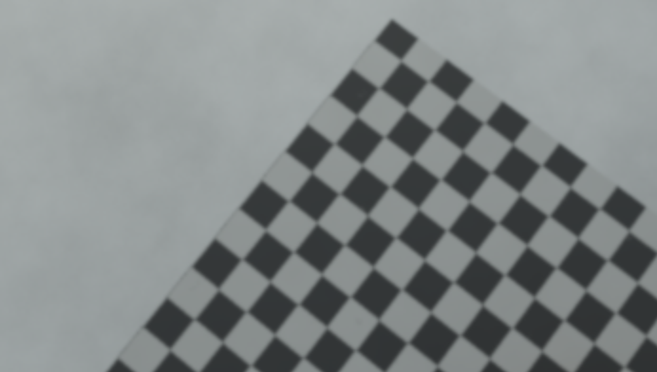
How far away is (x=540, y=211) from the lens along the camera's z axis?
0.357m

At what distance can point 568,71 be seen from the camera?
14.21 inches

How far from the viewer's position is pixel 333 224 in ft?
1.221

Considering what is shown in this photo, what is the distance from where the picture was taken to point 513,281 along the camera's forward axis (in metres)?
0.357

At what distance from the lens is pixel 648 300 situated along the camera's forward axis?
0.346 metres

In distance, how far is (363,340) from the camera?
0.365 meters

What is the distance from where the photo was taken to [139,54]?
39.4cm

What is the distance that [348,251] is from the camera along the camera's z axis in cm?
37.0

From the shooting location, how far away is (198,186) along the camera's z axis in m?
0.384
